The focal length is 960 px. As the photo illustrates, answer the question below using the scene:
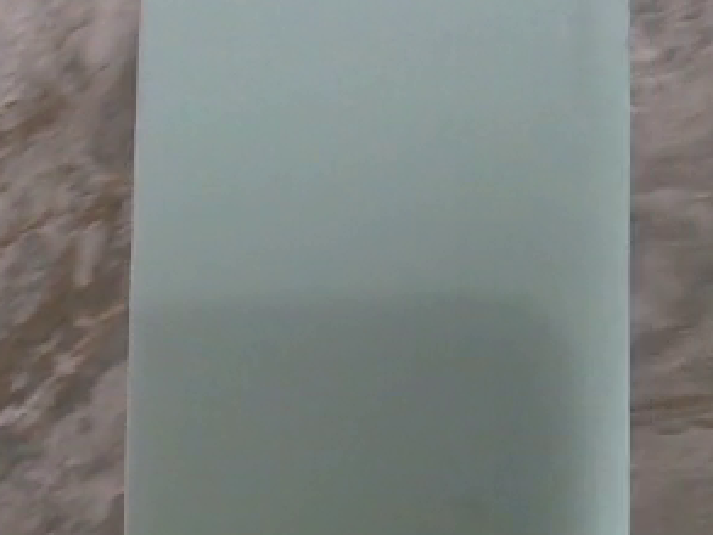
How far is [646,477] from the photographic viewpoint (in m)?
0.166

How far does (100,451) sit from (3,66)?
0.105m

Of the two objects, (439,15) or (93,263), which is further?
(93,263)

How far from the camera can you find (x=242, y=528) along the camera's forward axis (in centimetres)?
7.5

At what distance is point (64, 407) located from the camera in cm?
23.8

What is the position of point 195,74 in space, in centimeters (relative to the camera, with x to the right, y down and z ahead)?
(-1.3, -1.6, 8.0)

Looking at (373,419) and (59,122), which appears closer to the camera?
(373,419)

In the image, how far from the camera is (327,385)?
0.076 m

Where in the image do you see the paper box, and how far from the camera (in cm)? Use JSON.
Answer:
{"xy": [383, 241], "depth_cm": 7.7}

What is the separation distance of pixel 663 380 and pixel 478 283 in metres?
0.101

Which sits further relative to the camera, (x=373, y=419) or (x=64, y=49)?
(x=64, y=49)

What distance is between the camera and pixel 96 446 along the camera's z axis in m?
0.232

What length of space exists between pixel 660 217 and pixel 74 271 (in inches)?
5.62

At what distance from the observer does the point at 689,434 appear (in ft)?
0.532

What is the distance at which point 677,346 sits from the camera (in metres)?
0.164

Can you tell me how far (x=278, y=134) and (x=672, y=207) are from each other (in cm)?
10.6

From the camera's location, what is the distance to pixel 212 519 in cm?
7.6

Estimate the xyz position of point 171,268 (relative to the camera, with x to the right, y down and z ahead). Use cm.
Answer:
(-1.5, 0.0, 7.8)
